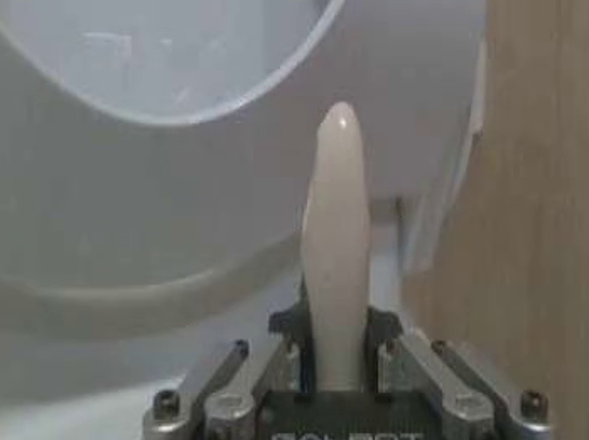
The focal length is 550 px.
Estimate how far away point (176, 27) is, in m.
0.318
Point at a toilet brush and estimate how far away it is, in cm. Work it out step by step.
Pixel: (335, 235)
Opposite edges: (301, 246), (370, 246)
Size in the image = 370 - 301 = 69 px
Physical size ≈ 2.1 cm
Distance from the camera = focal length * physical size / size in the image = 550 * 2.1 / 69 = 16.7 cm
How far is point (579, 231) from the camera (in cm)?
60.4
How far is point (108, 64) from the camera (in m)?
0.297
